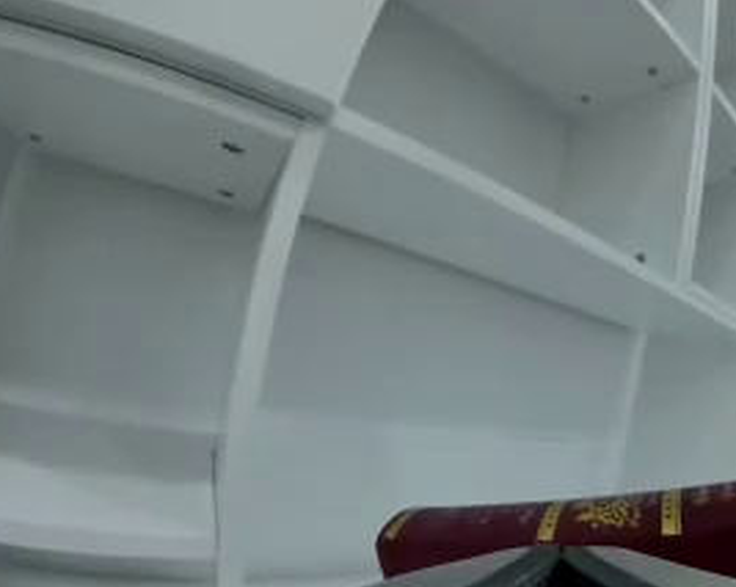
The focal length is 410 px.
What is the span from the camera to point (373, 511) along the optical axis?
0.502 metres

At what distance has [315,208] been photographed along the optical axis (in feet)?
1.483

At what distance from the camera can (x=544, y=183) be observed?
1.975 feet

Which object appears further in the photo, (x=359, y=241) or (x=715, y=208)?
(x=715, y=208)

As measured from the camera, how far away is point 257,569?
17.86 inches

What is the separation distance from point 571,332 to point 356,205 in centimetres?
42.6

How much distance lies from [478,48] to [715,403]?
693mm

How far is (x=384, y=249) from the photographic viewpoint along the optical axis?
522 millimetres

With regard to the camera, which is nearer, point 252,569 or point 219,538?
point 219,538

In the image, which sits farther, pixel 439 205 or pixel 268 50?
pixel 439 205

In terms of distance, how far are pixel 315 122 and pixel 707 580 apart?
10.87 inches

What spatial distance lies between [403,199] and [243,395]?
0.200 meters

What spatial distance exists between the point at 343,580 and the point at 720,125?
0.837 meters

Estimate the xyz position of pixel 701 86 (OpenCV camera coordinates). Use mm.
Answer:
(400, -294, 400)

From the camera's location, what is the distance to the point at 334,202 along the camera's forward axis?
0.413m

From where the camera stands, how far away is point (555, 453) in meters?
0.604

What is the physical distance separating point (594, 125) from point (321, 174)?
46.7 centimetres

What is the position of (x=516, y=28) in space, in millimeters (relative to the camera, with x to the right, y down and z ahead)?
(168, -361, 496)

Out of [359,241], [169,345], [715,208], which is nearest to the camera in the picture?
[169,345]

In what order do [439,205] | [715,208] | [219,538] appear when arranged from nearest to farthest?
1. [219,538]
2. [439,205]
3. [715,208]

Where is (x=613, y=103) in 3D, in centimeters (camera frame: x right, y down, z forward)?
(34.5, -30.7, 53.7)

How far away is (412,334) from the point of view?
1.745ft

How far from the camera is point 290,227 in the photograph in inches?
9.94
